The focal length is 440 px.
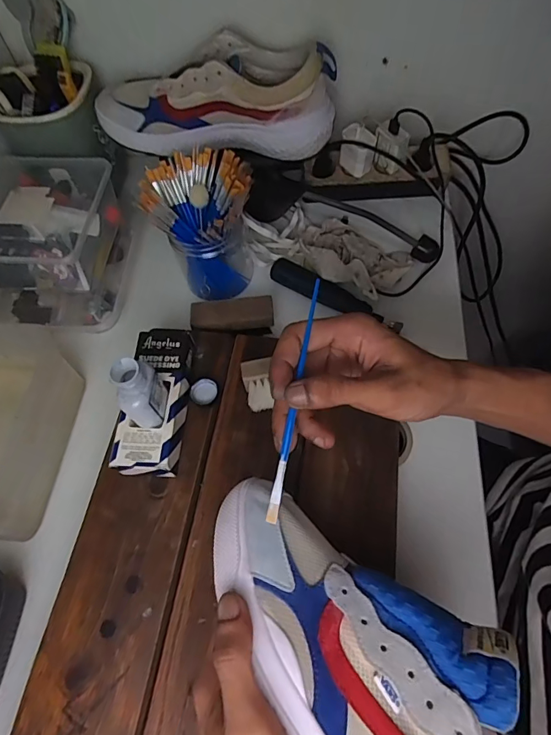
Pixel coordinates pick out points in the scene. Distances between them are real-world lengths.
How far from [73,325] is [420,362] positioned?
0.426 metres

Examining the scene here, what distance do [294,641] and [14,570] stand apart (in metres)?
0.322

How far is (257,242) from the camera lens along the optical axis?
58.7 cm

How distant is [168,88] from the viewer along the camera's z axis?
0.515m

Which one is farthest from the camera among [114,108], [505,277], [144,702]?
[505,277]

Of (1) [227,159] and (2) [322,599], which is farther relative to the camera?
(1) [227,159]

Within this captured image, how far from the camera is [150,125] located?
1.781 ft

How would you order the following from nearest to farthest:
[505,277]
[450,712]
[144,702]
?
[450,712] < [144,702] < [505,277]

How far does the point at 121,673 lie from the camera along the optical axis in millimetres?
350

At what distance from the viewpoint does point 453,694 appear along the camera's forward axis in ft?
0.773

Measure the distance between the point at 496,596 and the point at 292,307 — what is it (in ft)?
1.243

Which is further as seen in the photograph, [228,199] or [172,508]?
[228,199]

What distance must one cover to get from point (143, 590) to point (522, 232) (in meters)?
0.921

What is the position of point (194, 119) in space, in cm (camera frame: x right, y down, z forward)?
(-9.8, -30.2, 53.4)

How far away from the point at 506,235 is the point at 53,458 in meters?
0.904

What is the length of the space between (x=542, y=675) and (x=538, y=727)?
0.111 feet

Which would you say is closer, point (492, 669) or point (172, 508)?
point (492, 669)

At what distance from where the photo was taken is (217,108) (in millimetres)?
520

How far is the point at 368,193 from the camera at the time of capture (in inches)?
24.15

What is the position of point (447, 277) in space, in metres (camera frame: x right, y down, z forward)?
(0.220, -0.115, 0.560)

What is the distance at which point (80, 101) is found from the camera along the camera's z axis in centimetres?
54.2

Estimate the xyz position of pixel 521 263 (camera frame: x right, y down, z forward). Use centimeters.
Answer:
(52.8, -22.3, 94.2)

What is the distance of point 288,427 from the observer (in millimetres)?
297
